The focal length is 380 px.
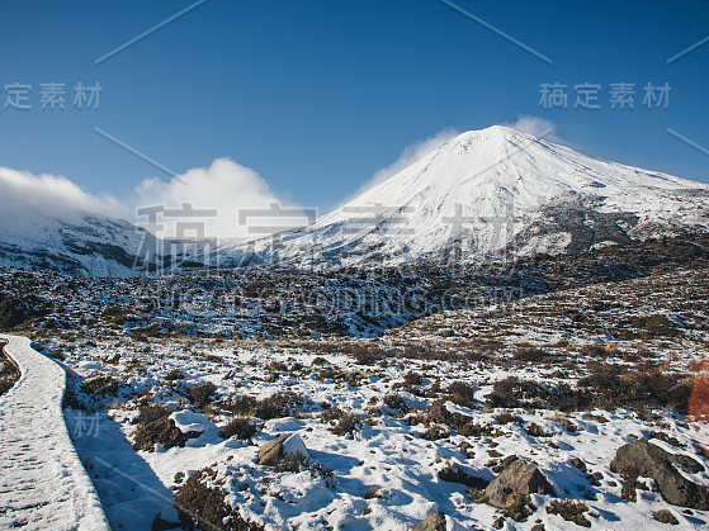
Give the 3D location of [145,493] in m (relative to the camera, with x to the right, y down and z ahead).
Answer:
(-4.29, 4.65, 7.46)

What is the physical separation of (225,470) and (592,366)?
1775 cm

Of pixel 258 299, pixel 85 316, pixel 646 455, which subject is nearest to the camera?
pixel 646 455

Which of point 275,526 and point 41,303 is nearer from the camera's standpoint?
point 275,526

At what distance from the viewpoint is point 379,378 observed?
1657 centimetres

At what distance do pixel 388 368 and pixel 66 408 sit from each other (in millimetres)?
12895

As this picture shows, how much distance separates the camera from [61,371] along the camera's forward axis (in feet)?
47.7

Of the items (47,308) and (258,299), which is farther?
(258,299)

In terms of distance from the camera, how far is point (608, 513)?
288 inches

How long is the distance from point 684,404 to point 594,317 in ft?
87.6

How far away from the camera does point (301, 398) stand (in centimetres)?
1316

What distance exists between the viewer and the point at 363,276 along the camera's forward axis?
6086 centimetres

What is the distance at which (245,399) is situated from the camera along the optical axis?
12.4 meters

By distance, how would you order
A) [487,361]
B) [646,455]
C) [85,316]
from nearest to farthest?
[646,455], [487,361], [85,316]

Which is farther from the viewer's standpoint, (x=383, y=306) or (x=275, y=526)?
(x=383, y=306)

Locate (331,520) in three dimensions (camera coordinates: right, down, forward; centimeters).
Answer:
(-45, 447, 673)

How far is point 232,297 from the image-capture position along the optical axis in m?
47.4

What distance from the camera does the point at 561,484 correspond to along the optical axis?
8032 mm

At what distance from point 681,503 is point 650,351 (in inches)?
741

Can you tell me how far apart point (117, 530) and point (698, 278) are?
63.5 metres

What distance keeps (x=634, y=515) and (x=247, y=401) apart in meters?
9.90

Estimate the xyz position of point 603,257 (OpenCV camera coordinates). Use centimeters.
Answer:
(4398, -126, 7281)

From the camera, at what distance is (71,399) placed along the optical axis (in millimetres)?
12034
